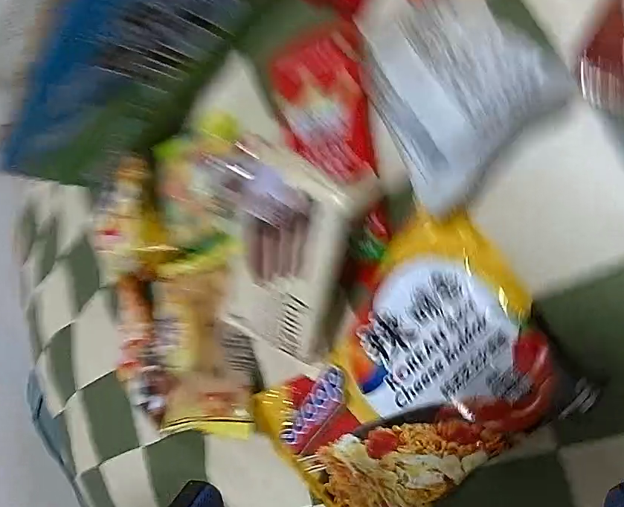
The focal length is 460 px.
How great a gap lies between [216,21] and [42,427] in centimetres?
98.7

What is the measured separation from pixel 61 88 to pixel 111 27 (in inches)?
2.02

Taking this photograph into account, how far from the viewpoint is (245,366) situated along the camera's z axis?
0.255 metres

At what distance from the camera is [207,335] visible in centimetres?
27.1

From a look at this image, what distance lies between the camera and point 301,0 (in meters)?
0.258

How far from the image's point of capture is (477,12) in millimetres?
187

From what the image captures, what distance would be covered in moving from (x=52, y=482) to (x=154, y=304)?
0.855m

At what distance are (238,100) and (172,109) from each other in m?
0.061

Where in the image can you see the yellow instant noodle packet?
(423, 384)

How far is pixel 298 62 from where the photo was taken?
9.67 inches

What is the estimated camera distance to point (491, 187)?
195 mm

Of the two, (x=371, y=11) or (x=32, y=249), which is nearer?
(x=371, y=11)

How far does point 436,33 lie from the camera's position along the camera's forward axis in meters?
0.194

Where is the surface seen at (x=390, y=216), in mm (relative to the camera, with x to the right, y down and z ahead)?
(36, -18, 212)

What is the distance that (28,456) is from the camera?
83.6cm

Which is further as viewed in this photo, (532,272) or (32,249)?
(32,249)

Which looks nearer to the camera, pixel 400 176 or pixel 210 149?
pixel 400 176

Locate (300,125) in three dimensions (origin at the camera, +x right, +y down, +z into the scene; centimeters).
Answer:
(-0.8, -6.8, 23.9)
